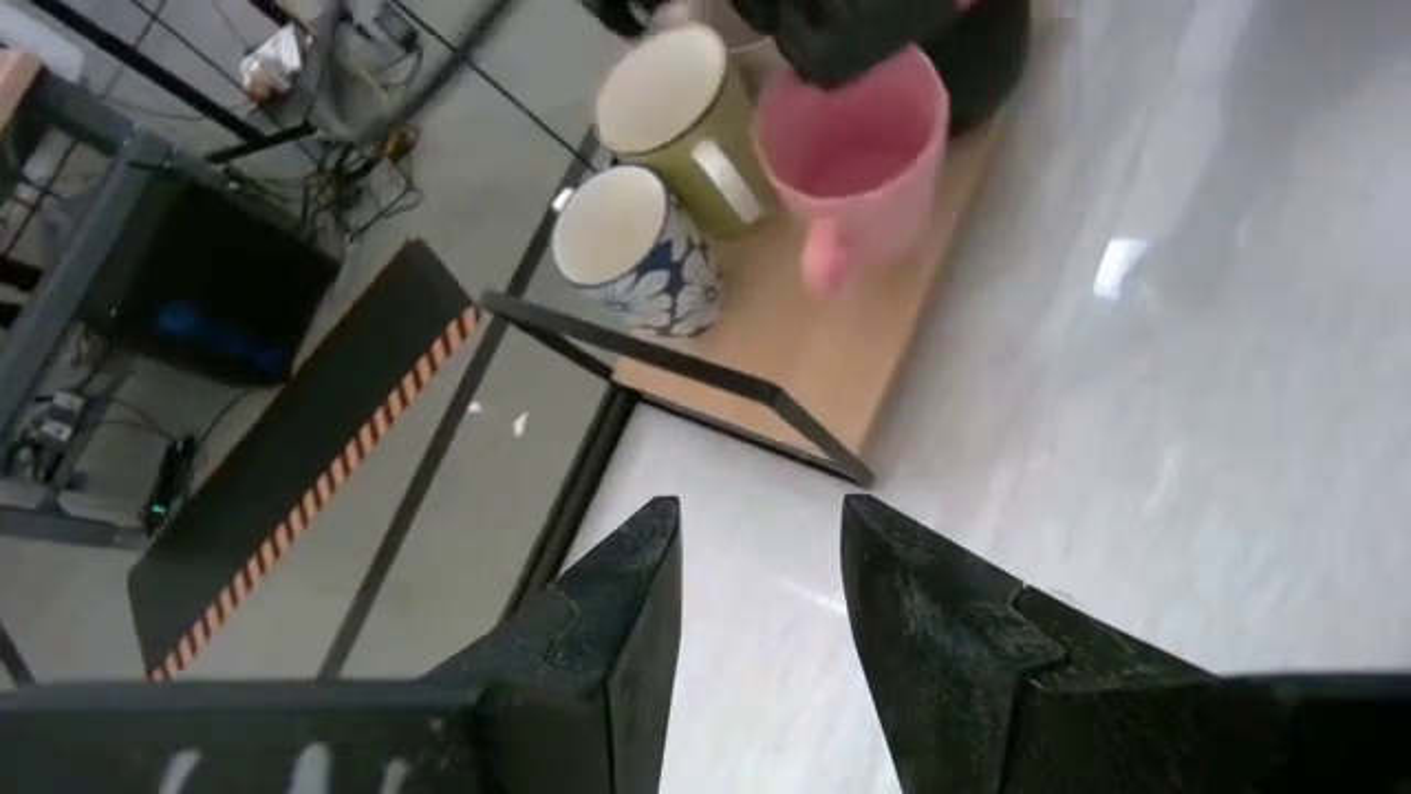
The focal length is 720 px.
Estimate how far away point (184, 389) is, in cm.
240.5
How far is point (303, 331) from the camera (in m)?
2.31
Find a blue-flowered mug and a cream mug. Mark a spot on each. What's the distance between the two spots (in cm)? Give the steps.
Blue-flowered mug: pixel (629, 232), depth ≈ 42.2 cm
Cream mug: pixel (671, 109), depth ≈ 42.5 cm
Gap across the image ≈ 7.9 cm
Depth gap = 42.5 − 42.2 = 0.3 cm
Distance = √(gap across the image² + depth gap²) = √(7.9² + 0.3²) = 7.9 cm
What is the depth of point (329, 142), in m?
2.58
